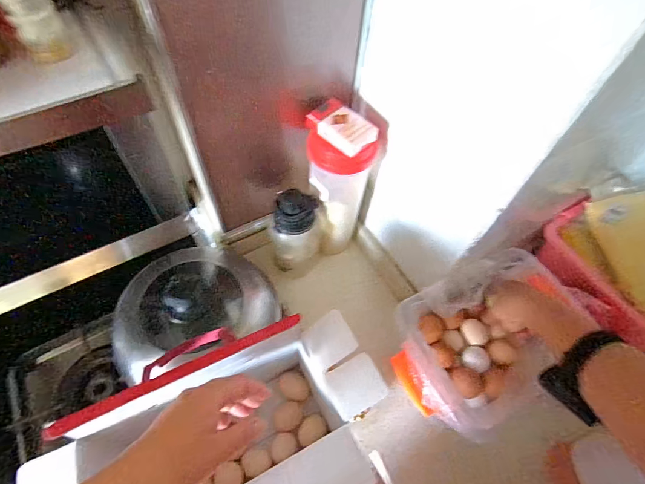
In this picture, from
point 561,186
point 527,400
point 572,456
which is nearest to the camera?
point 572,456

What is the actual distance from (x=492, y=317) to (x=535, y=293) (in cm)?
7.4

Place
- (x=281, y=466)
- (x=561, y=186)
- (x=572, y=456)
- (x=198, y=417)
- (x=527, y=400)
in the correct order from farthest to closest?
(x=561, y=186)
(x=527, y=400)
(x=572, y=456)
(x=281, y=466)
(x=198, y=417)

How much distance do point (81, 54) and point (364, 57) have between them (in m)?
0.330

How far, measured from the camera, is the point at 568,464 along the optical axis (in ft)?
1.553

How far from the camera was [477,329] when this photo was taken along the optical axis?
1.870 ft

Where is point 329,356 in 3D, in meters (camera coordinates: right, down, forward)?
(0.008, 0.135, 0.413)

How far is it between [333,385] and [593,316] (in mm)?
402

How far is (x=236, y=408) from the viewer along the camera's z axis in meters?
0.389

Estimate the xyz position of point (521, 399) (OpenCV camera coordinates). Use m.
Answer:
(0.302, 0.239, 0.530)

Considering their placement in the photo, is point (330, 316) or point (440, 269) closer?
point (330, 316)

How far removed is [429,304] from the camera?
0.507m

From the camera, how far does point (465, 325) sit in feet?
1.880

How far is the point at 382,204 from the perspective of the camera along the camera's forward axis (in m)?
0.643

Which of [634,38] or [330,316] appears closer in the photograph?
[634,38]

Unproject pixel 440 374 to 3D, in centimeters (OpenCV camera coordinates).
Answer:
(15.5, 17.5, 46.1)

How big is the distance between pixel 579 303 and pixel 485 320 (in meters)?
0.132

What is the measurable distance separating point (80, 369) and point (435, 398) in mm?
514

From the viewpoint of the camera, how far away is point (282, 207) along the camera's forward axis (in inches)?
22.23

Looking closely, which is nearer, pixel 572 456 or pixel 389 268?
pixel 572 456

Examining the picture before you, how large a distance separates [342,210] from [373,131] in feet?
0.532

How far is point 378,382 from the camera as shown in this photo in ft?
1.291

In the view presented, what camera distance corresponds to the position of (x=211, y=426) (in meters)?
0.316
